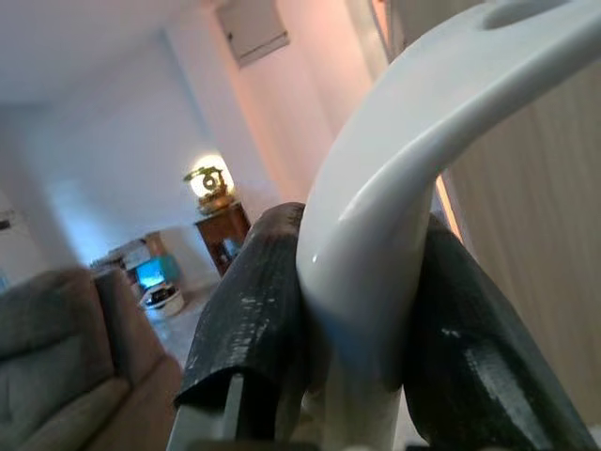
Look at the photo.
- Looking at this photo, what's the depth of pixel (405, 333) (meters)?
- around 0.063 m
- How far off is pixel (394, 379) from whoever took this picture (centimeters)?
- around 6.8 cm
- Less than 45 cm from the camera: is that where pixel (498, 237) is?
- no
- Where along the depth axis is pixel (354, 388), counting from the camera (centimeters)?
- around 6.8 cm
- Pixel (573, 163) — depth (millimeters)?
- around 803 mm
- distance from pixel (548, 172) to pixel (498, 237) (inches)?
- around 6.9 in
